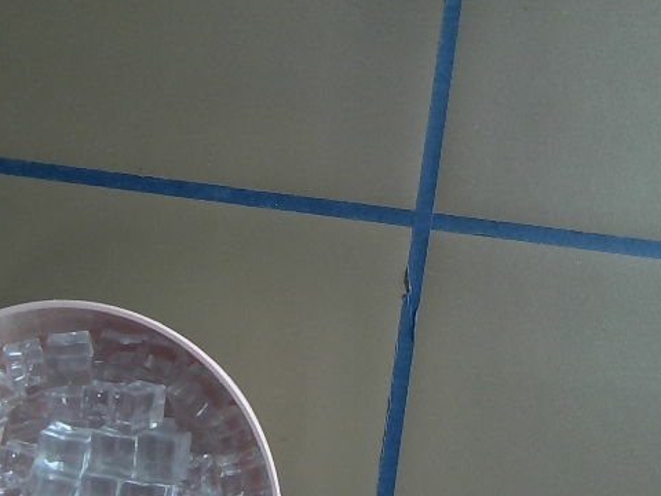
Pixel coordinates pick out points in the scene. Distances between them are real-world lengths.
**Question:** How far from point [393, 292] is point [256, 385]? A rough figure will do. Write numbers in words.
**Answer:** ten centimetres

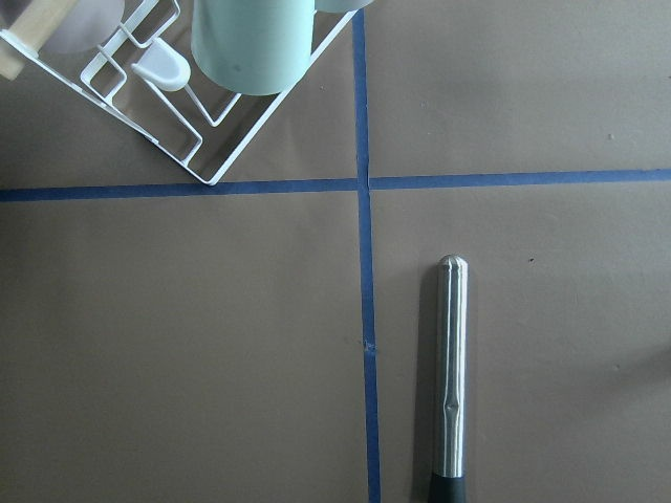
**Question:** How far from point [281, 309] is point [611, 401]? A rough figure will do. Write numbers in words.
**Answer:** twenty-eight centimetres

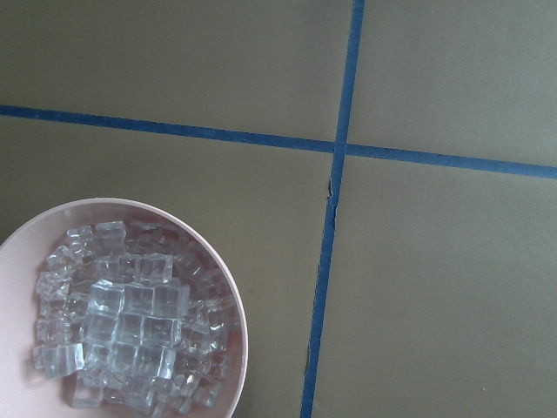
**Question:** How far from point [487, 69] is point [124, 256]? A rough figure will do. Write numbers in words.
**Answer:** thirty-five centimetres

